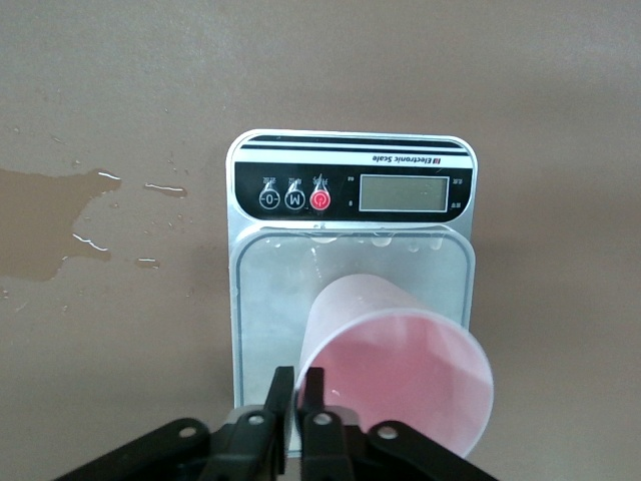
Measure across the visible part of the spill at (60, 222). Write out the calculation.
Real span ≈ 5.5 cm
Edge pixels: (60, 177), (60, 267)
Apparent span = 267 - 177 = 90 px
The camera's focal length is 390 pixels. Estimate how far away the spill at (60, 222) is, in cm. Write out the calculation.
Depth = focal length * real span / apparent span = 390 * 5.5 / 90 = 23.8 cm
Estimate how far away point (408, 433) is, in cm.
11.0
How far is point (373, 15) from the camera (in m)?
0.227
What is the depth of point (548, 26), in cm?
23.9
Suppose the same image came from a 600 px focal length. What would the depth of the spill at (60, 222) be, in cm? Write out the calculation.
Depth = focal length * real span / apparent span = 600 * 5.5 / 90 = 36.7 cm
